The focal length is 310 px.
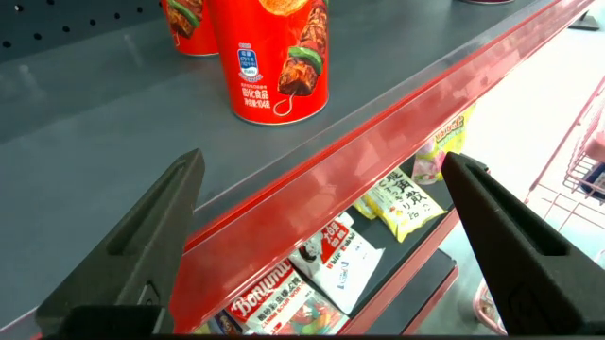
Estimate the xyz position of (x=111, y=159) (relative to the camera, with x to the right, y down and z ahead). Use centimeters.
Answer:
(-11.4, -0.9, 18.2)

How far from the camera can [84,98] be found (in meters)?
0.235

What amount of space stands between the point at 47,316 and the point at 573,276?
0.378 ft

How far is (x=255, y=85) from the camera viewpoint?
177 mm

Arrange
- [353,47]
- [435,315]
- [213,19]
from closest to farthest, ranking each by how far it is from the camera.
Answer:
[213,19] → [353,47] → [435,315]

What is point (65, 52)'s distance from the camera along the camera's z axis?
11.79 inches

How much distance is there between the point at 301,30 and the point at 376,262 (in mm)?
497

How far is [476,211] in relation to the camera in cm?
10.5

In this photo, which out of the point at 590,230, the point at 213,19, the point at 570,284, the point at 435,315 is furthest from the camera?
the point at 590,230

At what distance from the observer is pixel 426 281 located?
0.971 m

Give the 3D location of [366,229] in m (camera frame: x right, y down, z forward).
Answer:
(0.124, 0.113, 0.629)

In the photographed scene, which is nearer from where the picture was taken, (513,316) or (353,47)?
(513,316)

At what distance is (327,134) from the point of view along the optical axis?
186 mm

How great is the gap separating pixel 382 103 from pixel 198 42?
167 millimetres

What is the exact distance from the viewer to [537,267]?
0.076 metres

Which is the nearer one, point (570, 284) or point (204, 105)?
point (570, 284)

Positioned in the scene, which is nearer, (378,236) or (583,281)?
(583,281)

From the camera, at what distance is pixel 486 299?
0.936m

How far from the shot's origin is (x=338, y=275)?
1.768 ft

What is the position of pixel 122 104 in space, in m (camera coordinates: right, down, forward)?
(-0.133, -0.051, 0.225)

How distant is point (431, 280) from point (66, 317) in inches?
41.76

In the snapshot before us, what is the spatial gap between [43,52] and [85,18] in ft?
0.171

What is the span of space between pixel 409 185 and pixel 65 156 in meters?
0.624
